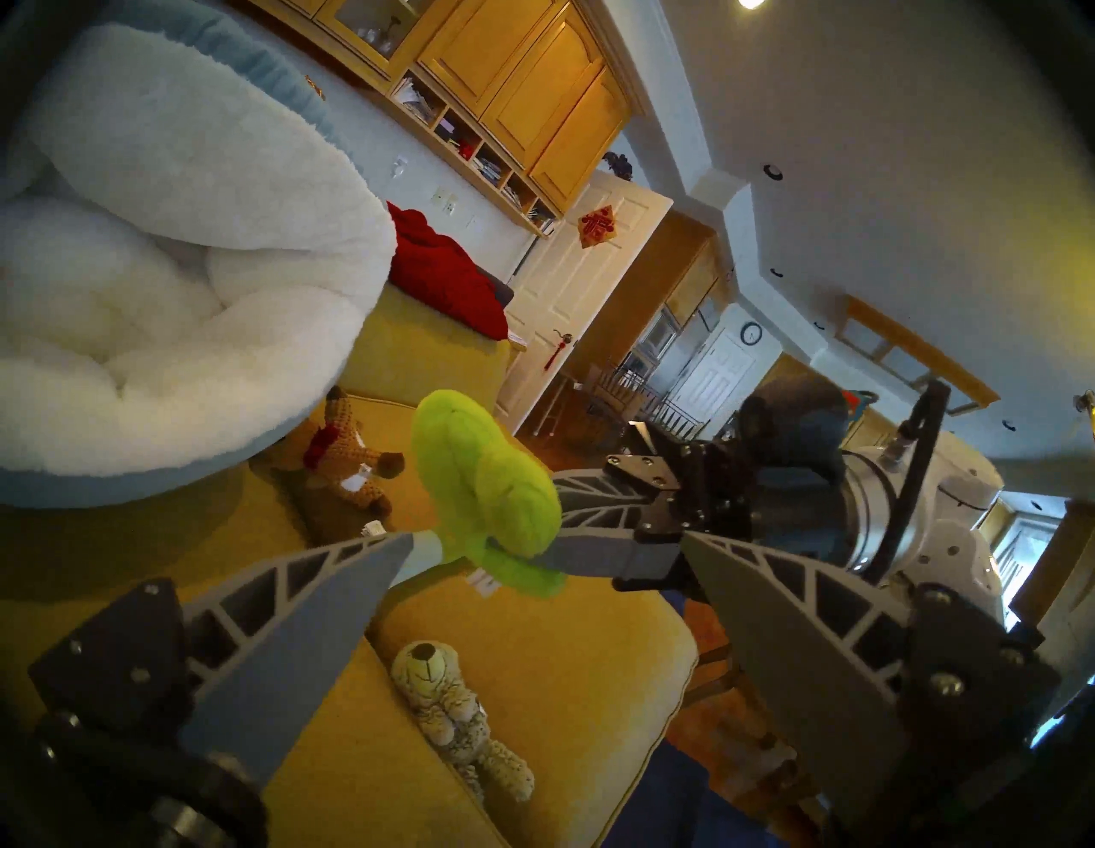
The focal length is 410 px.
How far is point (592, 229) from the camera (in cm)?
278.0
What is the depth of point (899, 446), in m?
0.204
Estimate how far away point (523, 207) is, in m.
2.396
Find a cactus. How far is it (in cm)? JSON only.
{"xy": [485, 485], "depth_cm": 14.1}
